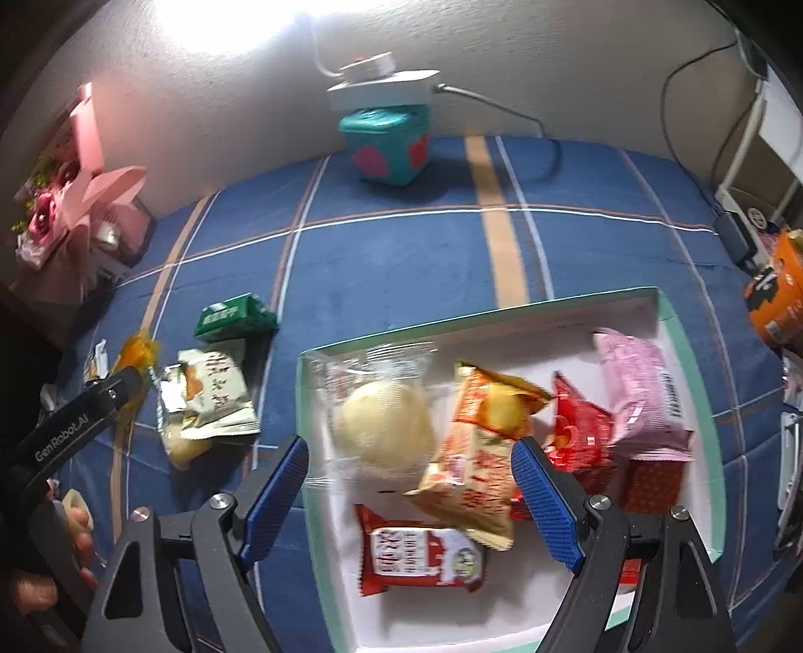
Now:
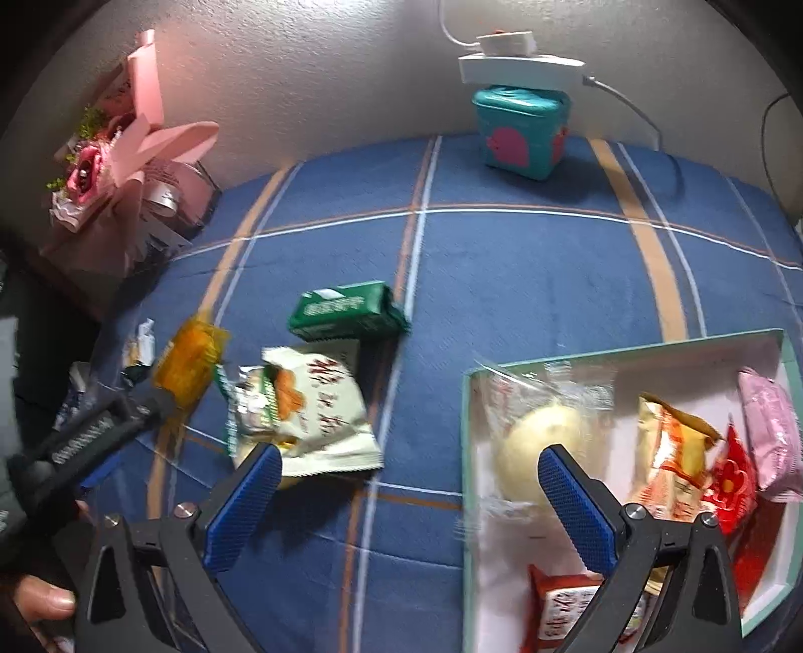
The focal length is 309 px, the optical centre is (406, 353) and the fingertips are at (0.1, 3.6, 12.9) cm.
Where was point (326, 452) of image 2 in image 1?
[219, 422]
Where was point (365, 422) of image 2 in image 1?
[247, 399]
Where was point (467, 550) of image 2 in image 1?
[306, 494]
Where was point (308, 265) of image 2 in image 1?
[216, 284]
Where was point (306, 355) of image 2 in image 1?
[206, 353]
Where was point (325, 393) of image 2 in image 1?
[217, 379]
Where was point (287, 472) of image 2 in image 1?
[190, 437]
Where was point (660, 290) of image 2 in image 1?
[500, 267]
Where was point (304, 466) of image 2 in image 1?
[203, 433]
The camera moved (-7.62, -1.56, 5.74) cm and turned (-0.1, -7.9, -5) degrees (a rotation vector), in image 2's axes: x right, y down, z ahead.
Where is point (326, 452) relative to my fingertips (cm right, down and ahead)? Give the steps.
In image 1: (219, 422)
Lens distortion: too large to triangulate
Depth: about 17.1 cm
Right of the camera: about -4.7 cm
Down from the camera: about 5.8 cm
Offset = (right, down, depth) - fingertips = (-4.7, 5.8, 17.1) - (0.1, 3.6, 12.9) = (-4.8, 2.2, 4.2) cm
Would closing now pinch that exact spot? no
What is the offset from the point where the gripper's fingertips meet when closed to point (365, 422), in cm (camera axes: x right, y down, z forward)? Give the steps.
In image 1: (247, 399)
Lens distortion: too large to triangulate
Depth: about 19.0 cm
Right of the camera = (x - centre x) * depth / focal length = (365 - 406) * 19.0 / 309 = -2.5 cm
Down from the camera = (y - centre y) * depth / focal length = (422 - 353) * 19.0 / 309 = 4.2 cm
Offset = (right, down, depth) - fingertips = (-2.5, 4.2, 19.0) - (0.1, 3.6, 12.9) = (-2.6, 0.6, 6.1) cm
Would closing now pinch that exact spot? no
